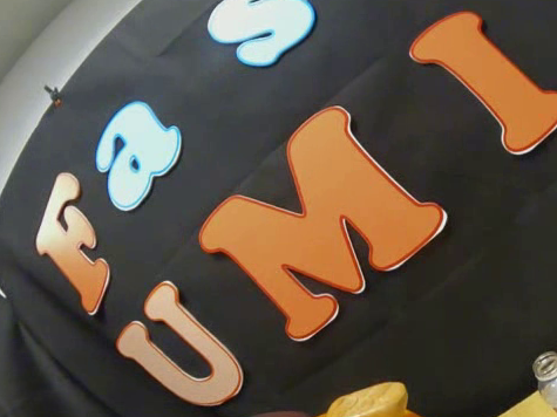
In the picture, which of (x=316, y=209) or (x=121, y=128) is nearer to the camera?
(x=316, y=209)

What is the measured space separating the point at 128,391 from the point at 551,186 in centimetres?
109.4

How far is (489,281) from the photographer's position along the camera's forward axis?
1.808 feet

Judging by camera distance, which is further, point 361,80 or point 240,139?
point 240,139

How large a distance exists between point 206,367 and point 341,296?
36.1 centimetres

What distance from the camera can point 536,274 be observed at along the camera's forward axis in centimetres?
52.3

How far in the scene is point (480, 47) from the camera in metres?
0.54

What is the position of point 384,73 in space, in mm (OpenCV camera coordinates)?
(172, -272, 601)

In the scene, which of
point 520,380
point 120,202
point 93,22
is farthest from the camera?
point 93,22

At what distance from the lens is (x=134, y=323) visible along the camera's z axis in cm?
78.8

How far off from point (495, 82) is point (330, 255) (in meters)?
0.45

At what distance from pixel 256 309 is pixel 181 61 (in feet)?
1.96

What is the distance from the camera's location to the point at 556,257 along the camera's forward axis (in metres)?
0.51

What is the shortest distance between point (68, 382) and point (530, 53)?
141.1 centimetres

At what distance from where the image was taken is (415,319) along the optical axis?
59.1 cm

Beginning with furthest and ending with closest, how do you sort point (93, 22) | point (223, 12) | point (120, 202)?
point (93, 22) > point (120, 202) > point (223, 12)

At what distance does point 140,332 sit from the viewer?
0.79 meters

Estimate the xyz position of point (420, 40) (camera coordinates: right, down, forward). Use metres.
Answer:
(0.234, -0.350, 0.578)

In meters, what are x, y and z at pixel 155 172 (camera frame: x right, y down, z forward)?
(-0.258, -0.086, 0.751)

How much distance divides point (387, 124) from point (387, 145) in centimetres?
4.2

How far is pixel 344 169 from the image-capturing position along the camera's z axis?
2.033 ft

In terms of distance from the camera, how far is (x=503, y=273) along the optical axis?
0.54 metres

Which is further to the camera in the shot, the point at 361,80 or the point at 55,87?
the point at 55,87
